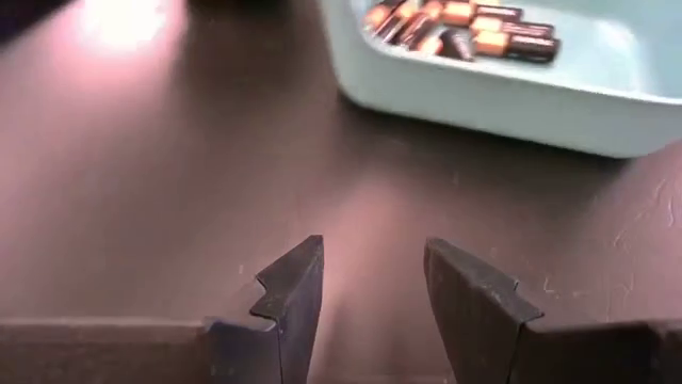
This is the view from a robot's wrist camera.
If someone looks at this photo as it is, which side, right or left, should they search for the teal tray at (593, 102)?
right
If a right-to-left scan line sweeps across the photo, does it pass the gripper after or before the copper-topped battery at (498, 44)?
after
